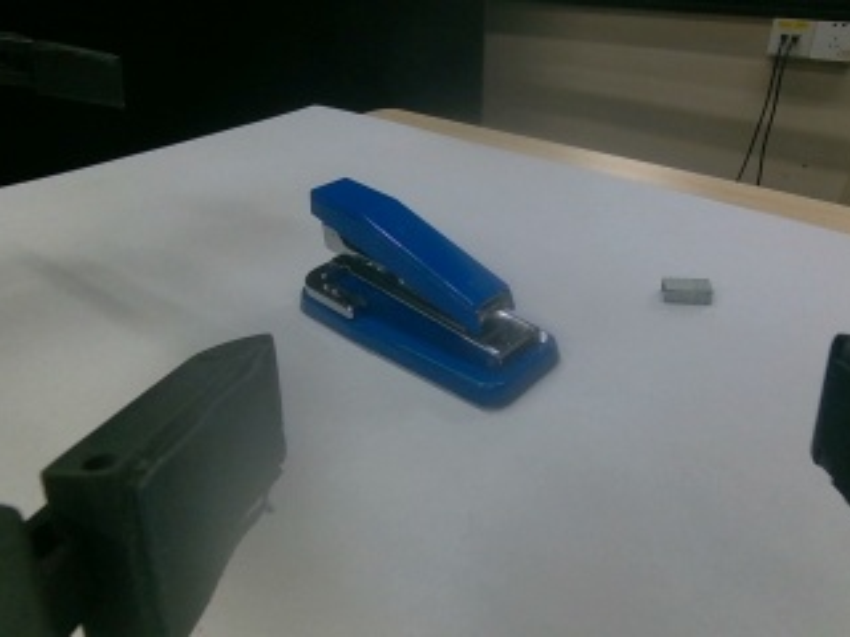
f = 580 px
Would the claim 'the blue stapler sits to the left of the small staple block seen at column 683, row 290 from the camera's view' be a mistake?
No
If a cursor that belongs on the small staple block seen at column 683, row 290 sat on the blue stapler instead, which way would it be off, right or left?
Left
